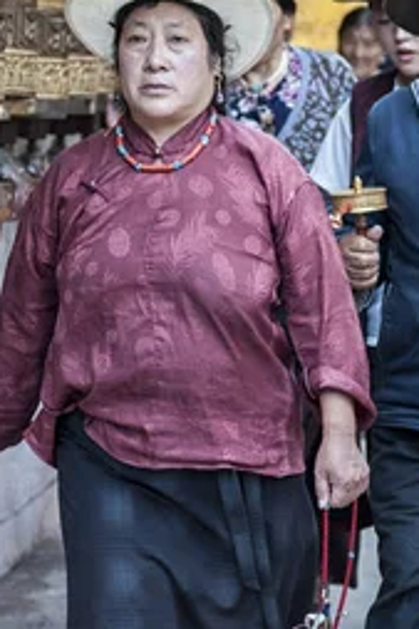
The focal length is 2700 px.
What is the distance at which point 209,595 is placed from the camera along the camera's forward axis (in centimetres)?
495

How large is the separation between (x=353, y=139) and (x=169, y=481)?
1.79 m

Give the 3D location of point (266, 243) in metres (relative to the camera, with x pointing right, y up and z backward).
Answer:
(0.10, 0.13, -4.91)

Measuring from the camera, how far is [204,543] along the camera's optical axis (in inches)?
195

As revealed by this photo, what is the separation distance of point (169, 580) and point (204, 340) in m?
0.45

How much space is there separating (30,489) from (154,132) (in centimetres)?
428

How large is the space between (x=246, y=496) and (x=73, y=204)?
63 centimetres

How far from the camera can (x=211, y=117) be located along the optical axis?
4.99 metres

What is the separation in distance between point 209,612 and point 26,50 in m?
1.88

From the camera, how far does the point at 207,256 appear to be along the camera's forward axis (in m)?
4.83

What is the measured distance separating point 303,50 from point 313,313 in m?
2.67

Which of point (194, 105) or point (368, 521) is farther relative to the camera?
point (368, 521)

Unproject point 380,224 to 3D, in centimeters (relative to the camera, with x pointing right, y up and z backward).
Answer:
(36, 19, -562)

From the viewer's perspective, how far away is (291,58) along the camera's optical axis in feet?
24.4

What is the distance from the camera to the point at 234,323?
4.86 meters

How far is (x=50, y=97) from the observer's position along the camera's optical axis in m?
6.72

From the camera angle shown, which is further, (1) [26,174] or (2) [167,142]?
(1) [26,174]

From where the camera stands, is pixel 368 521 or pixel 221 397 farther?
pixel 368 521

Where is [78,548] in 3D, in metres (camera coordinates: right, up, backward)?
(-0.24, -0.43, -4.97)

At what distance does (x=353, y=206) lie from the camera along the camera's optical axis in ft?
17.5

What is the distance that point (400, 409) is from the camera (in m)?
5.58
